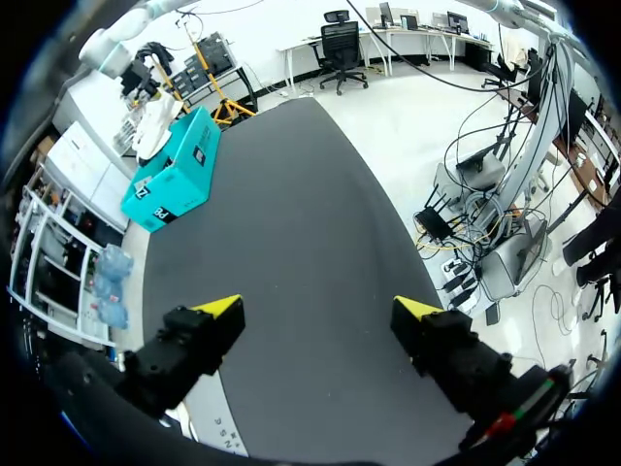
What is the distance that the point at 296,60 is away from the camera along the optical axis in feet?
7.71

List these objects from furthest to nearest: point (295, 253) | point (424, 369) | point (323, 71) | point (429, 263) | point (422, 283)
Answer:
point (323, 71) → point (429, 263) → point (295, 253) → point (422, 283) → point (424, 369)

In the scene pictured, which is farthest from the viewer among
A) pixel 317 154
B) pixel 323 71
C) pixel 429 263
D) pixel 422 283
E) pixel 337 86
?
pixel 323 71

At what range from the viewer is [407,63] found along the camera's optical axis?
2.37m

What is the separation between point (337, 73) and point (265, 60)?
109.9 centimetres

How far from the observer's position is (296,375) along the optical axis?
0.26 meters

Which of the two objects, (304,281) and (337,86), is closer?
(304,281)

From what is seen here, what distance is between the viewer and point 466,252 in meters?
0.82

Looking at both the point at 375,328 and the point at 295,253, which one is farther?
the point at 295,253

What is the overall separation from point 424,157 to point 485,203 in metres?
0.70

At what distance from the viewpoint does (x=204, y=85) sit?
1894 mm

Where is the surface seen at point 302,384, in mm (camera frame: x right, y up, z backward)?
(-20, -247, -253)

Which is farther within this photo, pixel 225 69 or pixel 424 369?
pixel 225 69

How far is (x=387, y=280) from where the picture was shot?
0.31 m

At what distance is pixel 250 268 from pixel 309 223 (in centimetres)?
14.3

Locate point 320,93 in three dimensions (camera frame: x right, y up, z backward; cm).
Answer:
(7.3, 175.9, -225.5)

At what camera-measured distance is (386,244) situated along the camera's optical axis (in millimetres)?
336

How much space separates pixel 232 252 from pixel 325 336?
255 mm

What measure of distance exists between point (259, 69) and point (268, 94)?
0.48 metres

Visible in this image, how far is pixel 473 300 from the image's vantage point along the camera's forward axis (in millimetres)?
688

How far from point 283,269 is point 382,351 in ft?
0.72

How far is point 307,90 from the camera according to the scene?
7.870 ft

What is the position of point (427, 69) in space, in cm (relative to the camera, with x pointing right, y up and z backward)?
(183.0, 259.0, -218.0)
